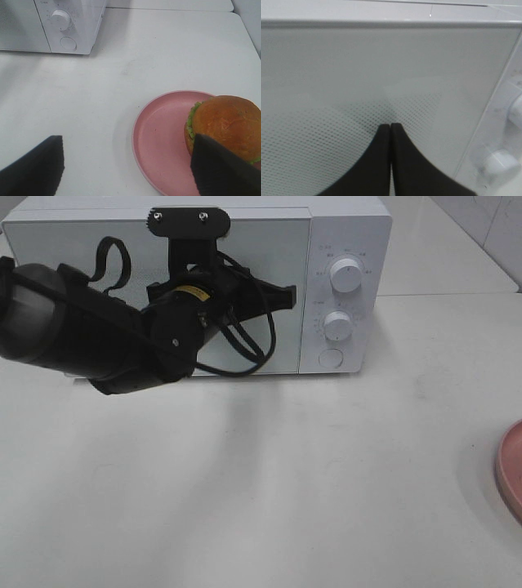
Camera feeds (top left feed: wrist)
Operator: Does the end effector need a leftward or rightward shift to align with the burger @ (230, 125)?
Robot: right
Operator: In the direction the gripper is pointing, how far off is the burger @ (230, 125)?
Robot: 15.1 cm
Operator: The round pink plate @ (159, 142): left or right of the hand?
Robot: right
